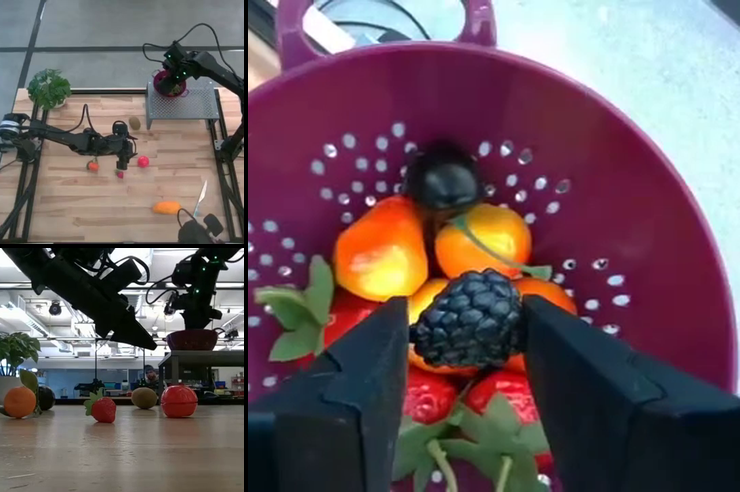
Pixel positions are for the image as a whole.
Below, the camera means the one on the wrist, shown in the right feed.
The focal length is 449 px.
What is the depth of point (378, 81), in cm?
11.5
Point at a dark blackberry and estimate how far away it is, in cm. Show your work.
Location: (467, 319)
Edge pixels: (418, 319), (520, 319)
Size in the image = 520 − 418 = 102 px
True size ≈ 2.3 cm
Distance = focal length × true size ÷ size in the image = 449 × 2.3 ÷ 102 = 10.1 cm
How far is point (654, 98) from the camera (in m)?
1.228
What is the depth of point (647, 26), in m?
1.241
